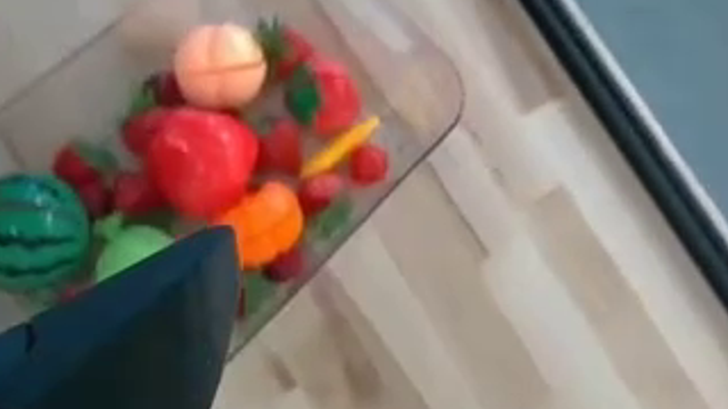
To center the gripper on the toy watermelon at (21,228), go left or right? left
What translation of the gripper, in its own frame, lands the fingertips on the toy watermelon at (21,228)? left: 8.6 inches, down: 4.6 inches and forward: 8.9 inches
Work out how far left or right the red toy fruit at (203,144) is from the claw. left: 5.5 inches
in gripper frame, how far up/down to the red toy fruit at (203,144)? down: 3.6 inches
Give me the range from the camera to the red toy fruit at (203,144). approximately 15.8 inches
